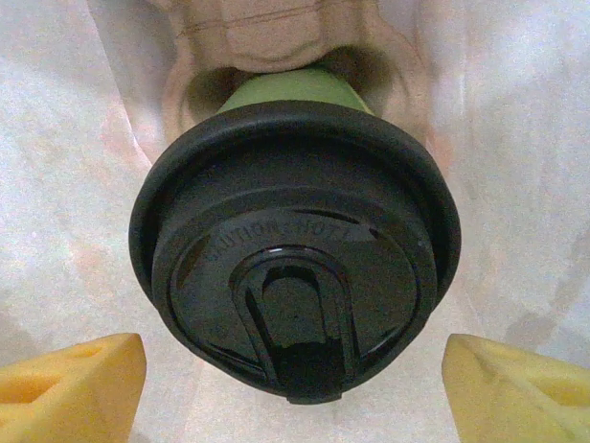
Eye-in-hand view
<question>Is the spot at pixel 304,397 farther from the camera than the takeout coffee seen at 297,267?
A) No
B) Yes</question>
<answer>B) Yes</answer>
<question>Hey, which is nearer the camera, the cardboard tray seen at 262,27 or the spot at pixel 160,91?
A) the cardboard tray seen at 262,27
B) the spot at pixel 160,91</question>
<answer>A) the cardboard tray seen at 262,27</answer>
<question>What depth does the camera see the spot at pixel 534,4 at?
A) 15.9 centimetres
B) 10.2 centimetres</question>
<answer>A) 15.9 centimetres</answer>
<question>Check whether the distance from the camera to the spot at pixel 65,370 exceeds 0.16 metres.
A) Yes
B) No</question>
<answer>B) No</answer>
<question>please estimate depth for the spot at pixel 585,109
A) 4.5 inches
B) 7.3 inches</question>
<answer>B) 7.3 inches</answer>
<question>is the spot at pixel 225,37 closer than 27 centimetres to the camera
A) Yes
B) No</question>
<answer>A) Yes</answer>
